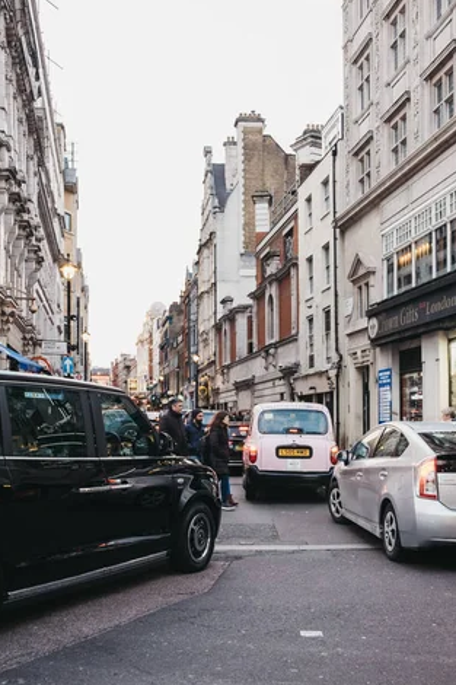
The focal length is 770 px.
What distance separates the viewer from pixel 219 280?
61944 mm

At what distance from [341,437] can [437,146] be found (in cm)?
1294

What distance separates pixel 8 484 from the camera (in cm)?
534

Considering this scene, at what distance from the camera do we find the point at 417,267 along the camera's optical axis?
75.6 ft

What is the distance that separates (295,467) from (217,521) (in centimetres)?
653

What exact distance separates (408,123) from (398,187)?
6.55ft

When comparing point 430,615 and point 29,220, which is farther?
point 29,220

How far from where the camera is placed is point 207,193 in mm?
69472

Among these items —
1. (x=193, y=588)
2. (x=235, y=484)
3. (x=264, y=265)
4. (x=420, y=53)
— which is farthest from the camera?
(x=264, y=265)

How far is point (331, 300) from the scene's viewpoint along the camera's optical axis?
3213 cm

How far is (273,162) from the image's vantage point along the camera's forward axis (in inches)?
2338

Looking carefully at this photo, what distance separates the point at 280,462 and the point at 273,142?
160ft

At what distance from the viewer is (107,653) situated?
4.96 metres

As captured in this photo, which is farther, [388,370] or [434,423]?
[388,370]

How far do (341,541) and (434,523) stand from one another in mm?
2203

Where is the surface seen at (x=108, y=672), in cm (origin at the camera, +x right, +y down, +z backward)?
(-72, 199, -459)

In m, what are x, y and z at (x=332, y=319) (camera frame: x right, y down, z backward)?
(4.31, -0.93, -31.44)

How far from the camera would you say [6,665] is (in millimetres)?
4756

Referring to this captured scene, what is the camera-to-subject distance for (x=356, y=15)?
98.5 ft

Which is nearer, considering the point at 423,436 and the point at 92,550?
the point at 92,550

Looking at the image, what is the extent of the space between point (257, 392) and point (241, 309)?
8786 millimetres

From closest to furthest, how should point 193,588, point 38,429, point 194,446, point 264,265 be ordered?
1. point 38,429
2. point 193,588
3. point 194,446
4. point 264,265

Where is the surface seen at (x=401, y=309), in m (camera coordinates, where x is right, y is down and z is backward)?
(5.27, -1.00, -23.30)
